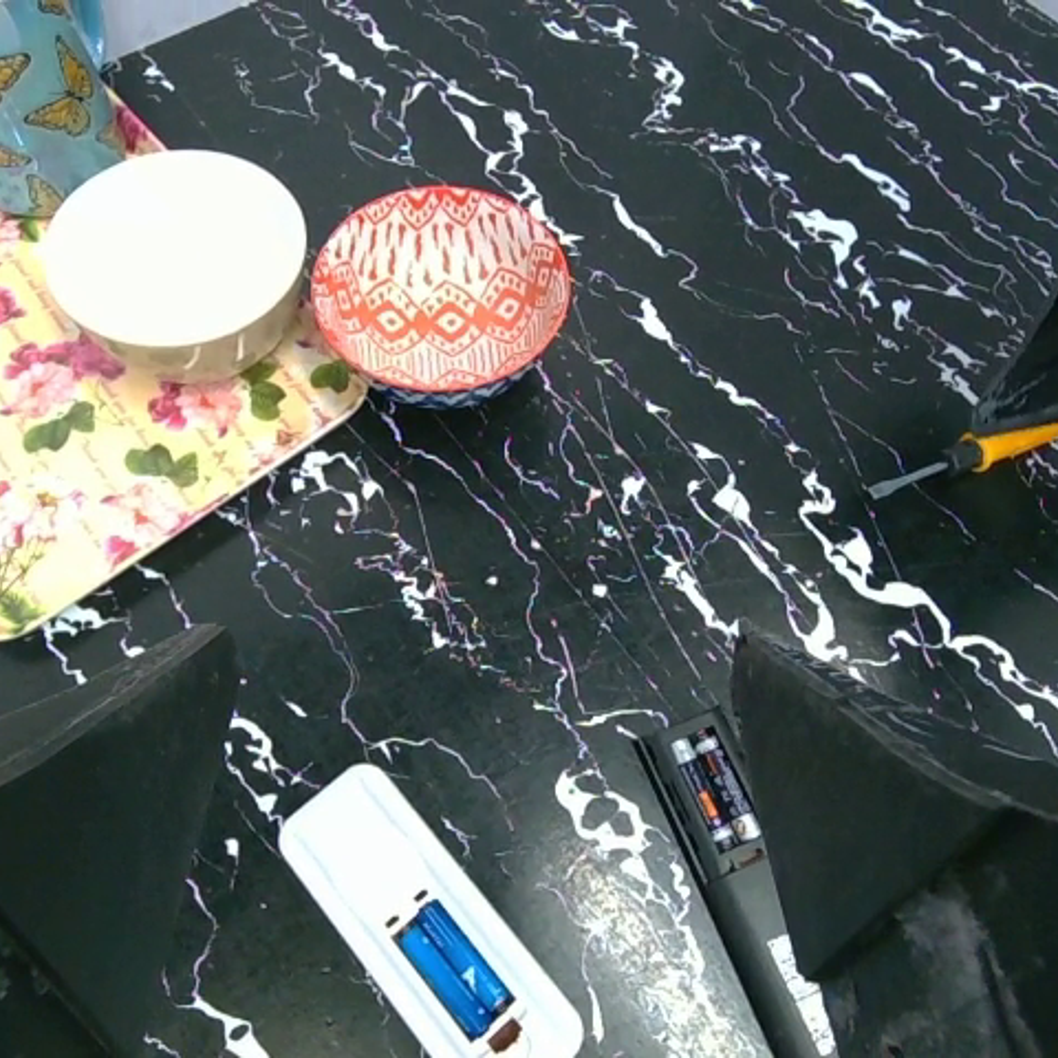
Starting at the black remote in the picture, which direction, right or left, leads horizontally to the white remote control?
Left

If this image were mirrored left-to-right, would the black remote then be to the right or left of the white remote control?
Left

